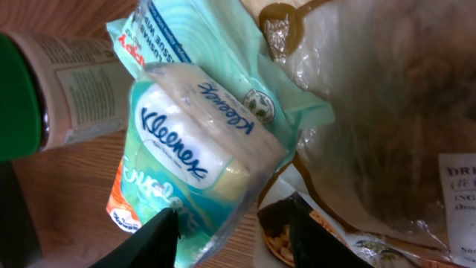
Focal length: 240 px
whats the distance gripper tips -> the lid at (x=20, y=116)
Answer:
Close to 4.3 inches.
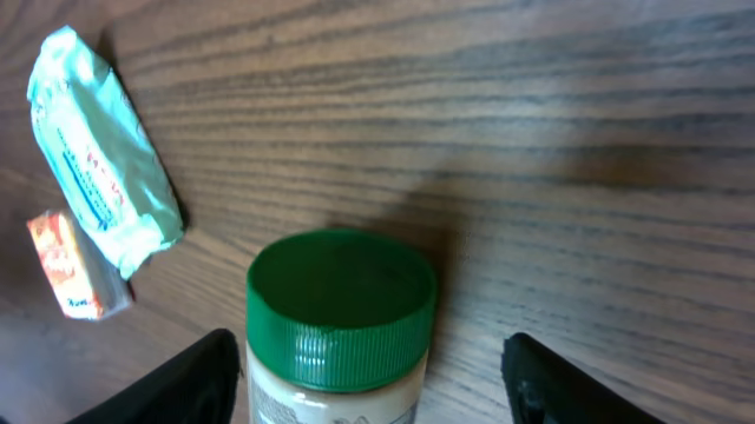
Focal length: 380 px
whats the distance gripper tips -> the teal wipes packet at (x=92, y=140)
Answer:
Close to 7.4 inches.
